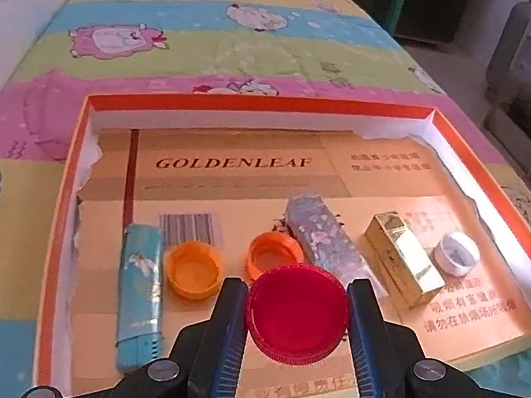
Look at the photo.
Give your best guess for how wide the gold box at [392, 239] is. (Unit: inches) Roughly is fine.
~1 in.

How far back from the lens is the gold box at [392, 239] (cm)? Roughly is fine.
~25 cm.

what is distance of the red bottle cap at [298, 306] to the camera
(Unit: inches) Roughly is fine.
~5 in.

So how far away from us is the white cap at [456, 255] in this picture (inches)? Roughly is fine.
~11 in.

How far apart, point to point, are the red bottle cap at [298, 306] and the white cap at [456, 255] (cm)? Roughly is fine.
~18 cm.

